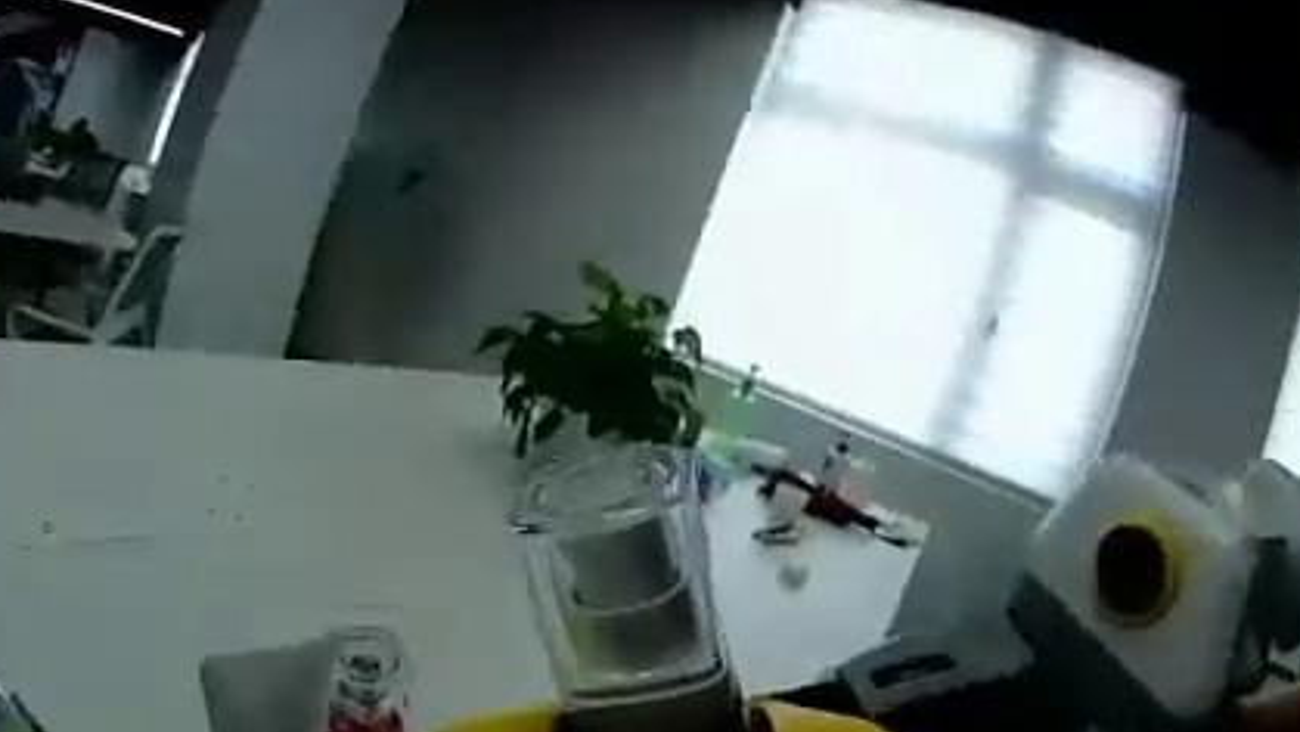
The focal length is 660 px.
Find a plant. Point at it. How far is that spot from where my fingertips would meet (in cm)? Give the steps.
Where the fingertips would meet: at (651, 661), depth: about 12.4 cm
Plant: at (612, 370), depth: about 105.7 cm
Forward = object depth - fingertip depth = 105.7 - 12.4 = 93.3 cm
Right of the fingertips: about -8.0 cm
Down from the fingertips: about -11.1 cm
Distance = sqrt(forward^2 + right^2 + down^2) = sqrt(93.3^2 + (-8.0)^2 + (-11.1)^2) = 94.3 cm
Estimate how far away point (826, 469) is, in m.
1.602
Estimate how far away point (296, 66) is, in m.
2.276
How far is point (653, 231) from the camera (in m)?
2.717
